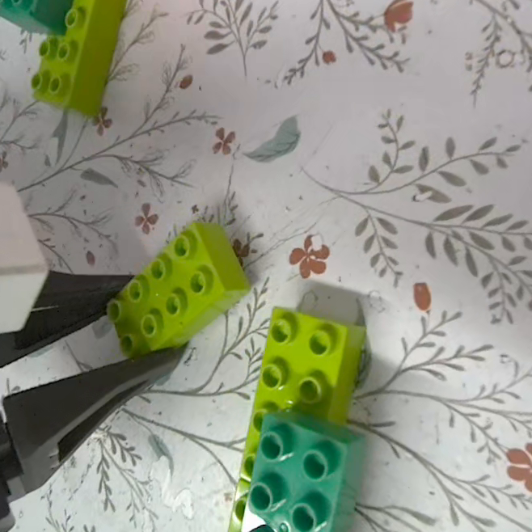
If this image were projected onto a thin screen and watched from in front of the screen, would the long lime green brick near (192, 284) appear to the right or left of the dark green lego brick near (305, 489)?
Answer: Left.
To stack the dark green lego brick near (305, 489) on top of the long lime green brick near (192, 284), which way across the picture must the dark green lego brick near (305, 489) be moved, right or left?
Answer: Left.
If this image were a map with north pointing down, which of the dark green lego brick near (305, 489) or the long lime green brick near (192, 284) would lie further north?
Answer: The dark green lego brick.
